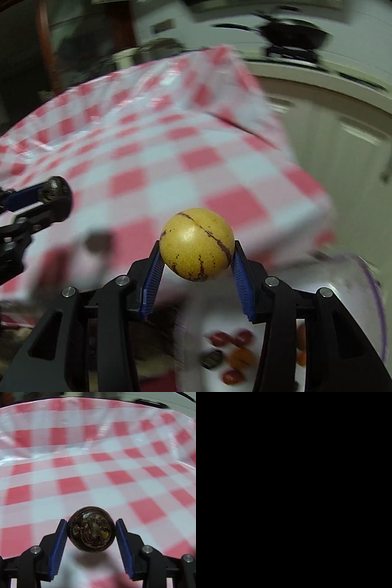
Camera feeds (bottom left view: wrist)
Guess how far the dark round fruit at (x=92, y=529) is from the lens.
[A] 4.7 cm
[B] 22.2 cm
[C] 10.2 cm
[C] 10.2 cm
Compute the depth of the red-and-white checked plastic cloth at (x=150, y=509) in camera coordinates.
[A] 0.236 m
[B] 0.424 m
[A] 0.236 m
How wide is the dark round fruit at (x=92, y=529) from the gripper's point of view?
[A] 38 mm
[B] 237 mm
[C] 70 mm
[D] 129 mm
[A] 38 mm
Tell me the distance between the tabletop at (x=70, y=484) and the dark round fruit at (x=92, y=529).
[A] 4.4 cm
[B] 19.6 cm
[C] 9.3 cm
[B] 19.6 cm
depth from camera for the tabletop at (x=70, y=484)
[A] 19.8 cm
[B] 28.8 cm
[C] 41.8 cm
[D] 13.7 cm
[B] 28.8 cm
